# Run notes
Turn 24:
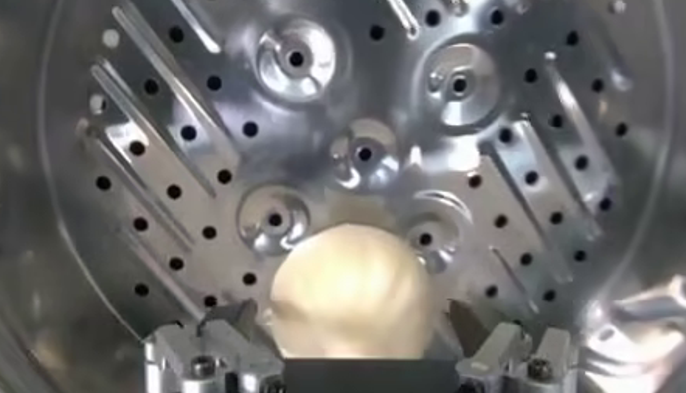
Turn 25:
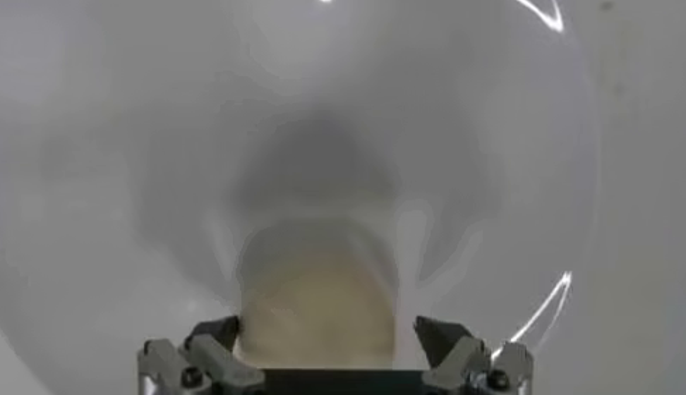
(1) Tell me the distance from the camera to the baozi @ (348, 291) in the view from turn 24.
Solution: As far as I can tell, the baozi @ (348, 291) in the view from turn 24 is 0.227 metres from the camera.
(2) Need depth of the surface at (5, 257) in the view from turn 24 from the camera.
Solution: The distance from the camera to the surface at (5, 257) in the view from turn 24 is 0.186 metres.
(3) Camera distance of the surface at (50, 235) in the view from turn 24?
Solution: The distance between the lens and the surface at (50, 235) in the view from turn 24 is 0.213 metres.
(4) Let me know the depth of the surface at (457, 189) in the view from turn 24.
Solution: The estimated depth of the surface at (457, 189) in the view from turn 24 from the camera is 0.237 metres.
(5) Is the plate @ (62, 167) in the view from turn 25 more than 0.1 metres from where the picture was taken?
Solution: Yes
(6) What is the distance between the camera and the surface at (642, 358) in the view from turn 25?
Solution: The surface at (642, 358) in the view from turn 25 sits 0.292 metres from the camera.
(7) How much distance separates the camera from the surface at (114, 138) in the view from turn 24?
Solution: The camera sees the surface at (114, 138) in the view from turn 24 at a depth of 0.223 metres.
